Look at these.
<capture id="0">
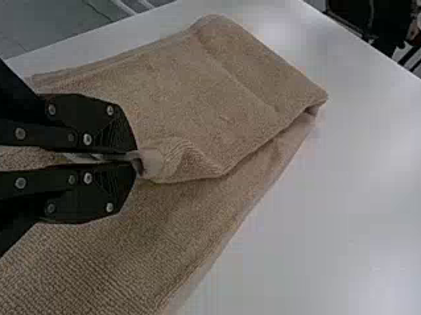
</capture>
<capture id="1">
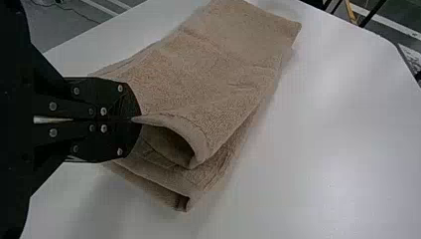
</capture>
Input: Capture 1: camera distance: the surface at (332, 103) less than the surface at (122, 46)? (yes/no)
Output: No
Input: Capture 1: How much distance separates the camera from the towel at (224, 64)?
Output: Roughly 31.2 centimetres
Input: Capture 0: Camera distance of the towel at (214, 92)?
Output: Roughly 31.5 centimetres
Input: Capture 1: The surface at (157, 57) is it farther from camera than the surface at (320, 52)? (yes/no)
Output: No
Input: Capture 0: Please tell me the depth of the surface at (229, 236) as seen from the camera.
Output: Roughly 22.7 centimetres
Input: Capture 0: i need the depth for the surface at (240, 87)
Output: Roughly 33.2 centimetres
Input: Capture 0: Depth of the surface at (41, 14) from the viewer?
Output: Roughly 152.4 centimetres
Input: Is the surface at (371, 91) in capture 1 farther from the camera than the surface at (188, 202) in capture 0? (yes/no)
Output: Yes
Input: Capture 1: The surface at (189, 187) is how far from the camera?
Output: Roughly 18.2 centimetres
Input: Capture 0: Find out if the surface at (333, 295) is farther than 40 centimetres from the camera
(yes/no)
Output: No
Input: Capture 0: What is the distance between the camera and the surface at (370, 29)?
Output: Roughly 165.8 centimetres
